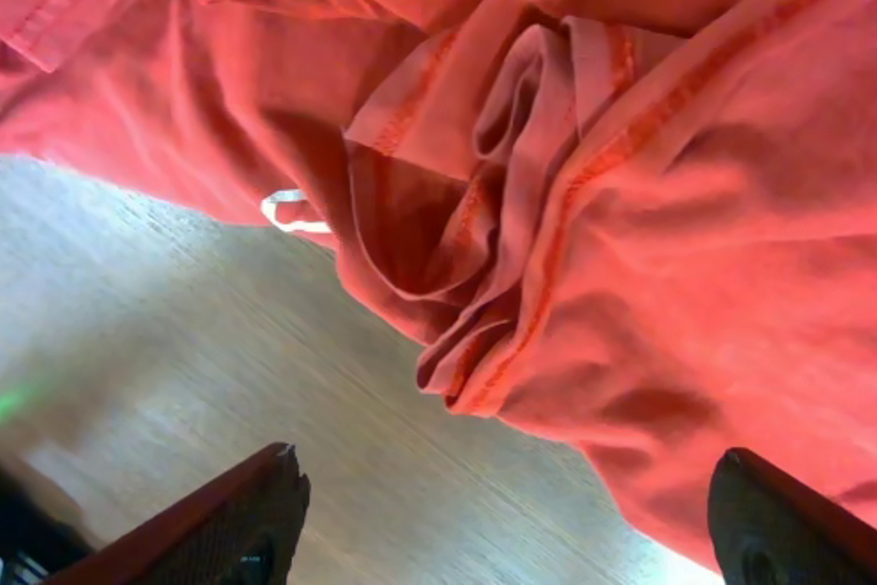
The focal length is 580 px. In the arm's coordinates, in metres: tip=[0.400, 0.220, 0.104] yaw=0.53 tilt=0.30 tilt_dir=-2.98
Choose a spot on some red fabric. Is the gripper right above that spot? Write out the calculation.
Red fabric: pixel (681, 172)
Going straight down, the gripper lands at: (589, 290)
Gap right in the image ≈ 0.023 m
Gap up in the image ≈ 0.041 m
Image right, in the arm's axes = (cos(yaw), sin(yaw)) = (cos(0.53), sin(0.53)) = (0.863, 0.506)
Image up, in the arm's axes = (-sin(yaw), cos(yaw)) = (-0.506, 0.863)
Move = gap right × image right + gap up × image up = 0.023 × (0.863, 0.506) + 0.041 × (-0.506, 0.863) = (-0.001, 0.047) m
Goal = tip + move = (0.400, 0.220) + (-0.001, 0.047) = (0.399, 0.267) m
Distance to move = √((-0.001)² + 0.047²) = 0.047 m
Lined up (within 0.02 m)? 0.047 ≥ 0.02, so no
